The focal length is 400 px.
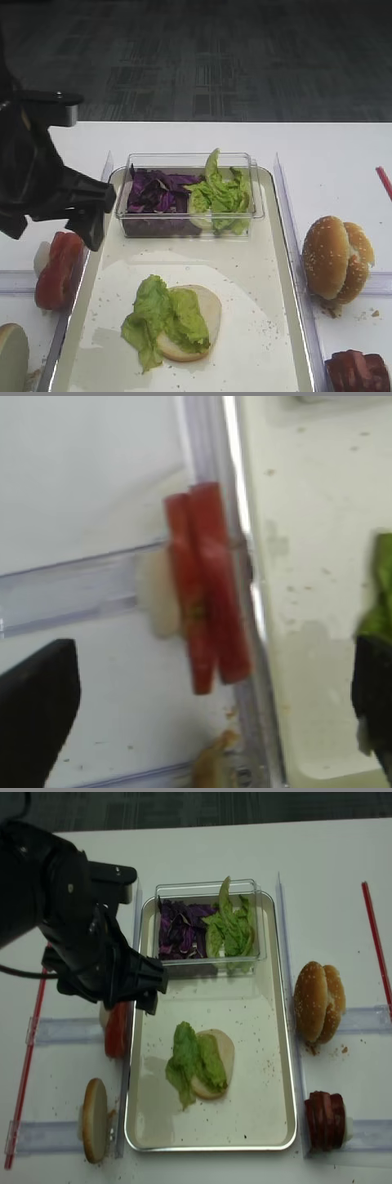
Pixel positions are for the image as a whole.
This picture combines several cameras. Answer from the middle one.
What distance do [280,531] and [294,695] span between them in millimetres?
99

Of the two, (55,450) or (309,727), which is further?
(309,727)

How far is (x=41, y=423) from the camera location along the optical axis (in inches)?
7.98

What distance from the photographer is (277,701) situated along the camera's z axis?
24.0 centimetres

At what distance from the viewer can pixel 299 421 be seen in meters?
0.199

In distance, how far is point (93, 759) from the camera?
0.255 metres

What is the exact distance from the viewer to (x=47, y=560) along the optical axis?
8.74 inches

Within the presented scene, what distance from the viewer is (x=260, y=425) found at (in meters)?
0.200

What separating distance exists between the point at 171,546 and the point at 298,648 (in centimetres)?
11.4

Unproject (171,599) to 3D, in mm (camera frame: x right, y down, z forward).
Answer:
(-10, 3, 171)

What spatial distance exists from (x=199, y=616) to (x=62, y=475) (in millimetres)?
108

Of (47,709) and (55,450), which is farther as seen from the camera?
(55,450)

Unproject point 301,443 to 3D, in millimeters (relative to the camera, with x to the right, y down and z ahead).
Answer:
(54, -77, 202)

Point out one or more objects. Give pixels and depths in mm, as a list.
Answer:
- tomato slices (206, 616): 169 mm

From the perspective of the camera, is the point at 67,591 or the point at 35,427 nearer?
the point at 35,427

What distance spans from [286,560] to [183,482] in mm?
71

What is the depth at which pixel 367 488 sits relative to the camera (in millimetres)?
207

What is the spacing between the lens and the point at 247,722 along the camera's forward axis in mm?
247
